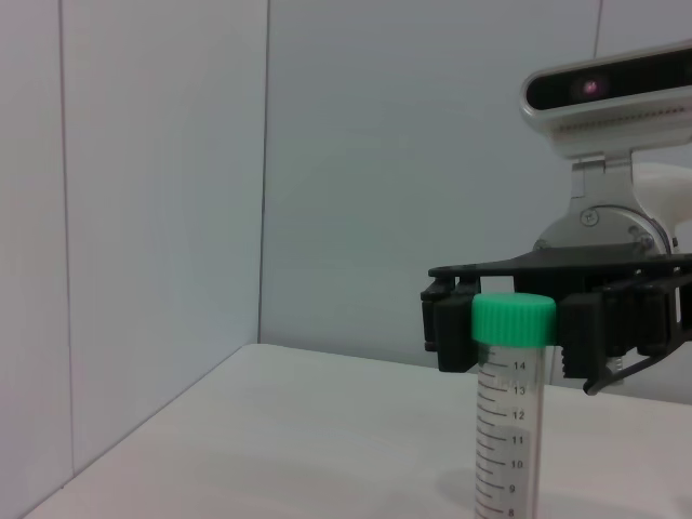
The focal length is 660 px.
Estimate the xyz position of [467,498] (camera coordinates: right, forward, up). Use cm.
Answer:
(9.9, 51.1, -18.2)

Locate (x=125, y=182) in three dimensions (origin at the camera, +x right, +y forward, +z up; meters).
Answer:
(-0.166, 0.517, 0.063)

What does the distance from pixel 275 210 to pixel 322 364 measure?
19.6cm

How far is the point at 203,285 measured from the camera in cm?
67.1

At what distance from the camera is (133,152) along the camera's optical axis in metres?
0.522

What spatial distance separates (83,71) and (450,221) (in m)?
0.432

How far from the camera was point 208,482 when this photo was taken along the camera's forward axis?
1.662 ft

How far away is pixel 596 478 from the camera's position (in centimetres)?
55.3

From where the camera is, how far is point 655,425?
0.663 meters

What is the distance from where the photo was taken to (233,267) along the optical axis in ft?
2.407

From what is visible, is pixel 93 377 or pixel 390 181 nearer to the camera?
pixel 93 377

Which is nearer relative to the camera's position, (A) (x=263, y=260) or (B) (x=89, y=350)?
(B) (x=89, y=350)

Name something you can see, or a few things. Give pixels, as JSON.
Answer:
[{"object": "test tube", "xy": [509, 433]}]

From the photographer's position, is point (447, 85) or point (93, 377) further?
point (447, 85)

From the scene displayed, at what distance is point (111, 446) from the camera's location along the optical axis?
1.799 feet

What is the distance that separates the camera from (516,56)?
700mm

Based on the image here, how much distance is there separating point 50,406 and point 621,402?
56.5 centimetres

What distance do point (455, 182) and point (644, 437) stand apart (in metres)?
0.322
